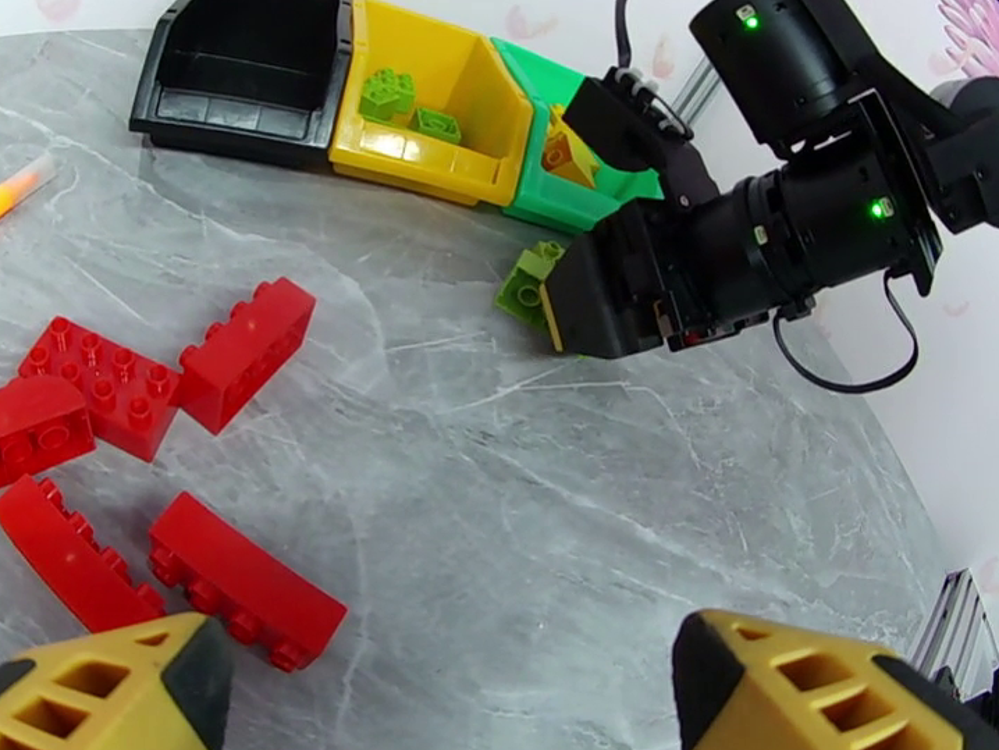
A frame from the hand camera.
Centering the tool tip on the yellow bin seen at x=402, y=162 calls for a sideways translation of 0.03 metres left.
Right now, the black bin seen at x=228, y=120 is 0.30 metres from the gripper tips.
The approach-axis offset between the TCP and the yellow bin seen at x=402, y=162 is 0.29 metres.
